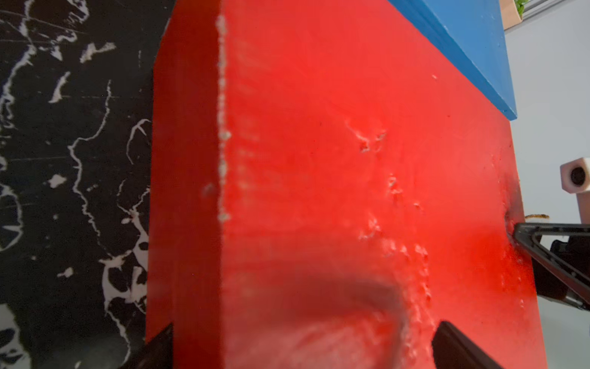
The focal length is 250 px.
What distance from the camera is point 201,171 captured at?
7.1 cm

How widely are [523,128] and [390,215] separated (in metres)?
0.76

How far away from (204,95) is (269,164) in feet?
0.08

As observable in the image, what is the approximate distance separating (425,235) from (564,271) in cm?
17.2

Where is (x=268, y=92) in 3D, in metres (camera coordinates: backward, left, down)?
(-0.072, 0.007, -0.024)

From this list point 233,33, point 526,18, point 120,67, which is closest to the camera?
point 233,33

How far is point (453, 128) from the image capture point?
0.15 meters

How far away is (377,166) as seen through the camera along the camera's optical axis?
0.10m

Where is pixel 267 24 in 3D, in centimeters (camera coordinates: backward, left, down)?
(-7.5, 0.8, -4.3)

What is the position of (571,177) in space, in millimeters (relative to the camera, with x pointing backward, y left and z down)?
(-241, -284, -7)

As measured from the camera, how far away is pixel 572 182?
240 millimetres

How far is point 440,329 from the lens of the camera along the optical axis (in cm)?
8.8

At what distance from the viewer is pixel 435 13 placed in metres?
0.16

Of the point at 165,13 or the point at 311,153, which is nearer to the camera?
the point at 311,153

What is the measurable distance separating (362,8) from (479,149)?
0.14 m

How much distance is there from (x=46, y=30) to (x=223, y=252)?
0.534 ft

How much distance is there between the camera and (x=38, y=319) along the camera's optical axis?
12.3 cm

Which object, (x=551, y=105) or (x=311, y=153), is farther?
(x=551, y=105)

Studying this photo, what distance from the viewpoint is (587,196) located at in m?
0.23

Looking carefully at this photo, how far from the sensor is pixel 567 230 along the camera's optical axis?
0.20 meters

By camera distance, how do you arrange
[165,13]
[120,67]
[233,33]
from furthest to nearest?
[165,13] → [120,67] → [233,33]

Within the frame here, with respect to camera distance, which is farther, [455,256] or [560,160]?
[560,160]

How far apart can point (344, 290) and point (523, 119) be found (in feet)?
2.61
